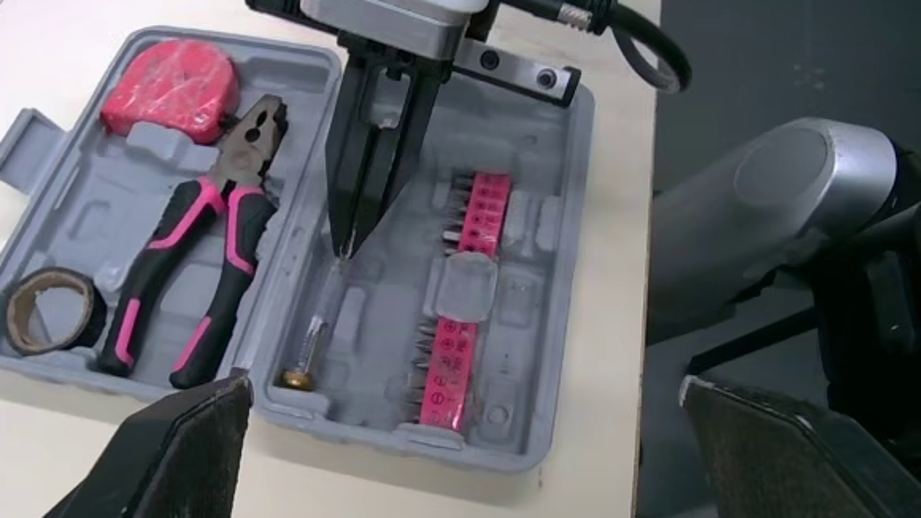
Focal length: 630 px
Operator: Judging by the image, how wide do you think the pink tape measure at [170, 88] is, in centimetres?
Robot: 6.0 cm.
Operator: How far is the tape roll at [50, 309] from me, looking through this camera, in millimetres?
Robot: 271 mm.
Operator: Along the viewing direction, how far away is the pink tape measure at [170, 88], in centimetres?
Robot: 31.1 cm.
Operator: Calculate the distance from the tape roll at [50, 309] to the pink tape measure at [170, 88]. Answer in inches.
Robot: 4.9 in.
